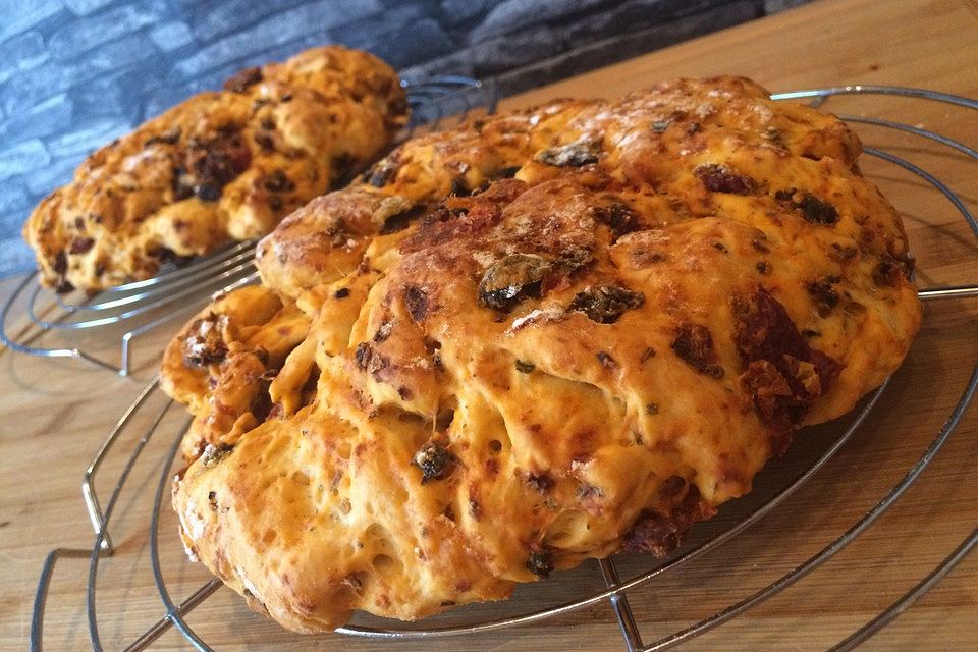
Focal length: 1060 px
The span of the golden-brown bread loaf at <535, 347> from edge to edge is 0.131 meters.
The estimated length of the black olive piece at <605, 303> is 0.022 meters.
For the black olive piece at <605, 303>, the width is 0.011 meters.
